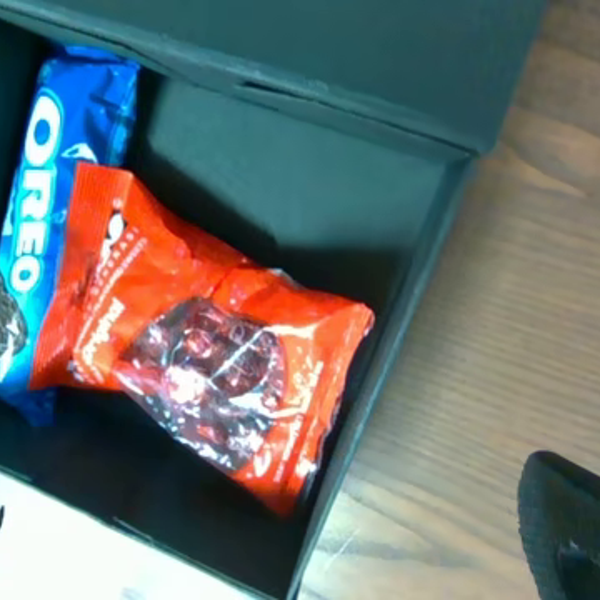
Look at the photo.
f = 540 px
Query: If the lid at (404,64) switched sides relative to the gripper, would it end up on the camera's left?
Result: yes
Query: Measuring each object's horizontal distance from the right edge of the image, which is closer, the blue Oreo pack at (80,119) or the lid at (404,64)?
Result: the lid
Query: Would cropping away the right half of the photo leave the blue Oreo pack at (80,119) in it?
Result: yes
